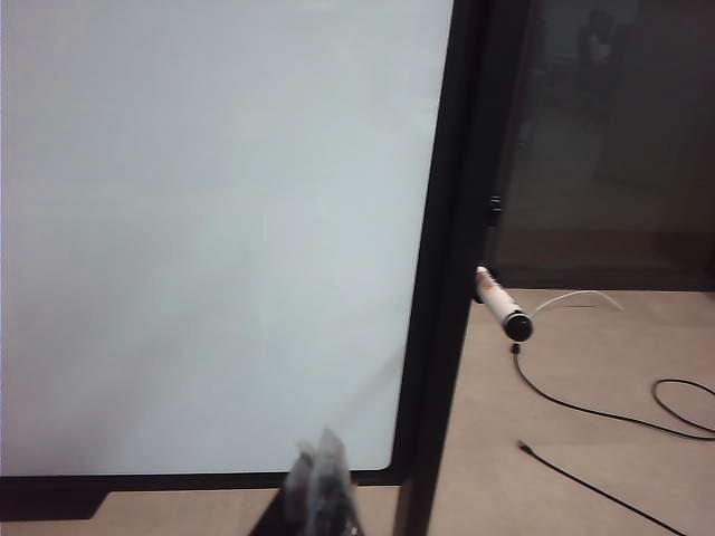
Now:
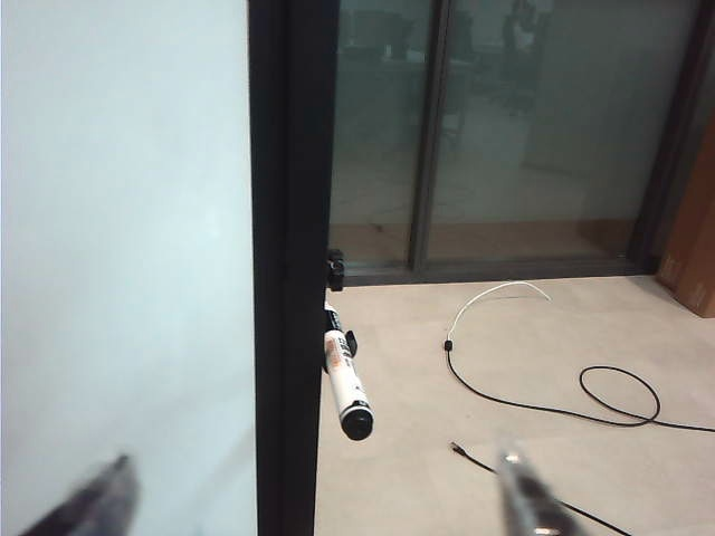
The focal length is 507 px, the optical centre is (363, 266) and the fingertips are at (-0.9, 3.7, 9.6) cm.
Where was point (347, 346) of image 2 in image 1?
[494, 278]
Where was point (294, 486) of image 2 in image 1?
[430, 405]
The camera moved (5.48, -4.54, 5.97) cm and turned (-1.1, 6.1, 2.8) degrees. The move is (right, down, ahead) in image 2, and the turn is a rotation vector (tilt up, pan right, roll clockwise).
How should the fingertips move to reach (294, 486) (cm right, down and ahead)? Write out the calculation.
Same point in image 1: (430, 405)
Lens distortion: small
Corrected for the turn = (430, 405) rotated by (1.1, -6.1, -2.8) degrees = (382, 391)
Parallax in y = 391 - 486 = -95 px
Pixels from centre = 391 - 266 = 125 px
Depth = (focal length × move down - pixels from centre × move ahead) / parallax = (507 × (-4.54) - 125 × 5.97) / (-95) = (-2301.78 - 746.25) / (-95) = -3048.03 / (-95) = 32.1 cm
Right of the camera = (x - centre x) × depth / focal length = (294 - 363) × 32.1 / 507 = -4.4 cm
Down from the camera = (y - centre y) × depth / focal length = (486 - 266) × 32.1 / 507 = 13.9 cm
Offset = (right, down, depth) - fingertips = (-4.4, 13.9, 32.1) - (-0.9, 3.7, 9.6) = (-3.5, 10.2, 22.5) cm
Between the fingers? no
